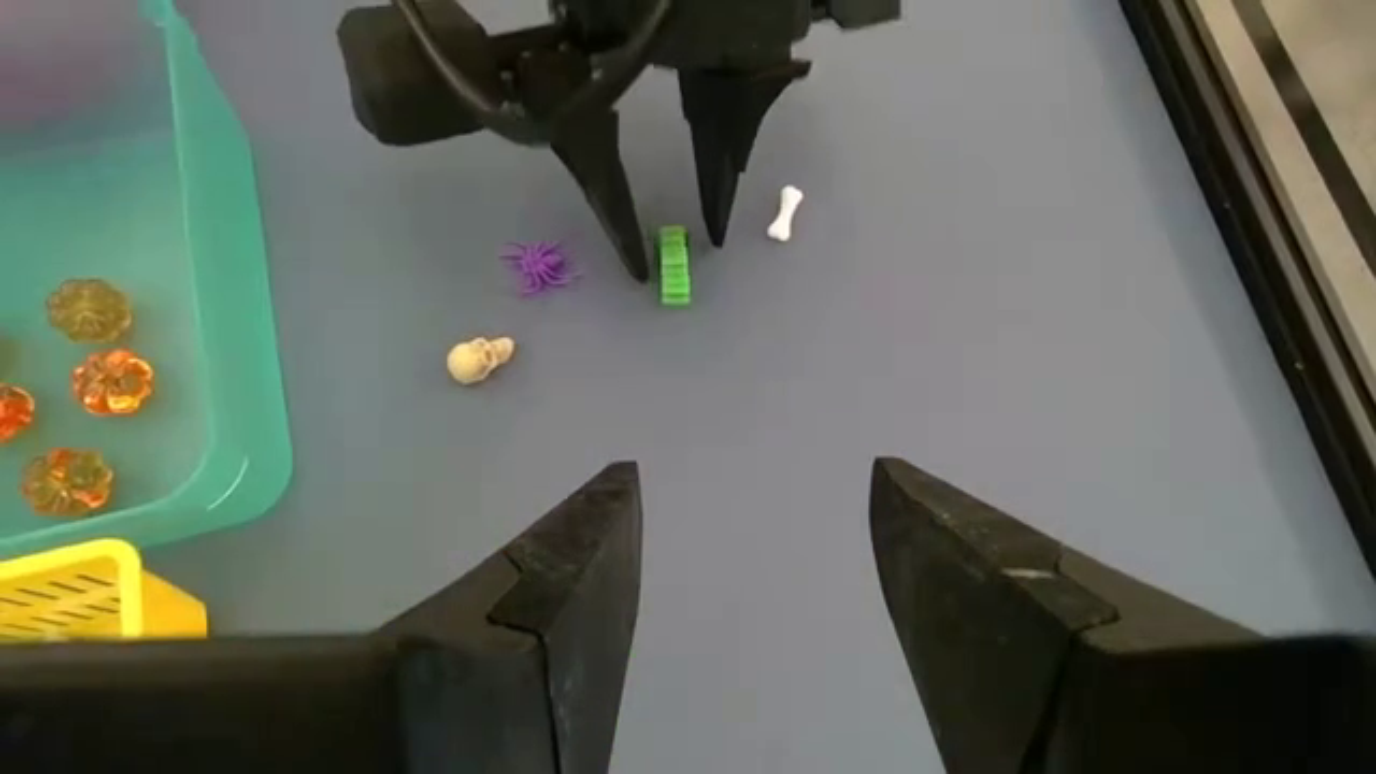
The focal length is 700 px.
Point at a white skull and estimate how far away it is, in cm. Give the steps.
Location: (476, 357)
Edge pixels: (450, 373), (511, 342)
Size in the image = √((511 − 450)² + (373 − 342)²) = 68 px
Actual size ≈ 2.5 cm
Distance = focal length × actual size ÷ size in the image = 700 × 2.5 ÷ 68 = 25.7 cm
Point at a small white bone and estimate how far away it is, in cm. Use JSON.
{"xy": [790, 196], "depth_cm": 29.3}
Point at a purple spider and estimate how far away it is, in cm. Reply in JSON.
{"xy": [538, 259], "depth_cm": 28.1}
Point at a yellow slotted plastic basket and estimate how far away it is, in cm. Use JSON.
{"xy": [78, 590], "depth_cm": 19.8}
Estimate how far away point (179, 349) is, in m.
0.262
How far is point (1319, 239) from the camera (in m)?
0.303
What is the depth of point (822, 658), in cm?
24.3
